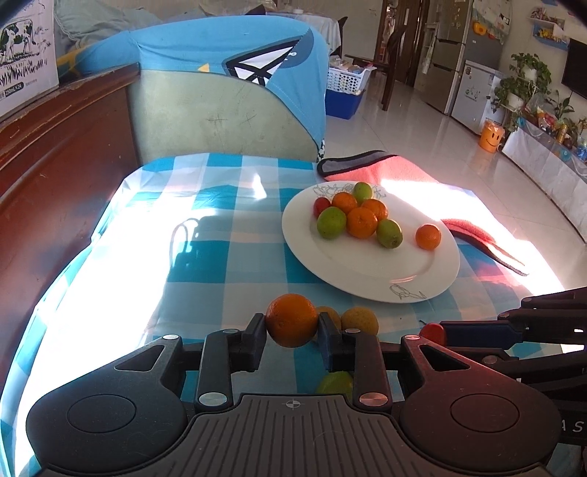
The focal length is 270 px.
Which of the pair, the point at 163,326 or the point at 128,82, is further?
the point at 128,82

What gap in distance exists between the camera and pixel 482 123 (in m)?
1.928

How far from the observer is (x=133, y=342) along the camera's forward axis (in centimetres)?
18.9

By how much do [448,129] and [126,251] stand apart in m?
2.649

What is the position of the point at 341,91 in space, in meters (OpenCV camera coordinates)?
(0.304, -1.049, 1.535)

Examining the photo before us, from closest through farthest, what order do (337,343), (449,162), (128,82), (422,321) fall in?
1. (337,343)
2. (422,321)
3. (128,82)
4. (449,162)

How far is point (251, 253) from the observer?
0.272m

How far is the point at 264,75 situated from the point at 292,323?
36.0 cm

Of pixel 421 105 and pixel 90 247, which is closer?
pixel 90 247

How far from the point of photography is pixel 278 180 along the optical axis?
15.23 inches

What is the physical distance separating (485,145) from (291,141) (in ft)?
7.502

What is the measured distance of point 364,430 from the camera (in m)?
0.049

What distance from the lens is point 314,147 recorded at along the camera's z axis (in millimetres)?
437

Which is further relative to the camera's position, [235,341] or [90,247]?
[90,247]

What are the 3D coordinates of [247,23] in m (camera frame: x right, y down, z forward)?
(-0.067, -0.328, 0.284)

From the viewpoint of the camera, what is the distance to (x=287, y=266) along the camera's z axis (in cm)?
26.4

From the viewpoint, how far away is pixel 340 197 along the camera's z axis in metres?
0.302

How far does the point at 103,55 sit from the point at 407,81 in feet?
15.115

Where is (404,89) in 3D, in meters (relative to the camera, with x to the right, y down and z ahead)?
(1.572, -2.353, 3.188)

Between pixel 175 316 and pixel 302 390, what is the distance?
120mm

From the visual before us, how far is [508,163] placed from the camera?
1747 mm

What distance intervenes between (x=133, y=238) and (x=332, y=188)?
258 millimetres

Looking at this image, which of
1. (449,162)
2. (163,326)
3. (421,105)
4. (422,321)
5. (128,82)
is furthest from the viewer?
(421,105)
